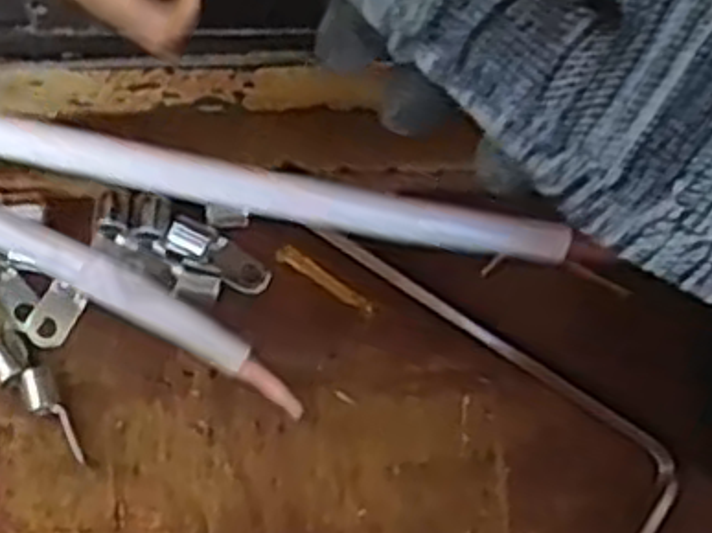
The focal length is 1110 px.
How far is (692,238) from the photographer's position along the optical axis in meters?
0.17

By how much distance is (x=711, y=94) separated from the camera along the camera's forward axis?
169 mm

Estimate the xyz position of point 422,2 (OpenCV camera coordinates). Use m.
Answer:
(0.010, -0.042, 0.187)

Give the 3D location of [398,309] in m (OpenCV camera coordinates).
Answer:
(0.012, 0.013, 0.332)

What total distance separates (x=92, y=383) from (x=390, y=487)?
0.09 m

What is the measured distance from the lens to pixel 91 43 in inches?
9.87

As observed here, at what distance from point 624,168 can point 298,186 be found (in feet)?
0.27

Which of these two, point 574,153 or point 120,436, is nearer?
point 574,153

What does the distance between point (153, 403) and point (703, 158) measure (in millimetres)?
191

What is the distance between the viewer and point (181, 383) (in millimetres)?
320

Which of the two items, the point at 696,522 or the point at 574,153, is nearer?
the point at 574,153

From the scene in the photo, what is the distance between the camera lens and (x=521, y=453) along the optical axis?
0.32 m

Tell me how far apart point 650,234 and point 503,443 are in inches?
6.14

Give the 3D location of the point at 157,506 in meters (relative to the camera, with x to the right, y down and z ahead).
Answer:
(-0.057, 0.069, 0.309)

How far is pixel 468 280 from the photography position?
0.34 metres

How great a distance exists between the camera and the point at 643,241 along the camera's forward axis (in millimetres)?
181

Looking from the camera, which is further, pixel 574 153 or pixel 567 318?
pixel 567 318

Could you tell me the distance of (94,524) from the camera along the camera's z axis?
0.31 metres

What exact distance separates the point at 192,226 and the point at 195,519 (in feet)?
0.28

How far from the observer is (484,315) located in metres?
0.34

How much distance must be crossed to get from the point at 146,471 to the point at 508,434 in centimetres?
10.5
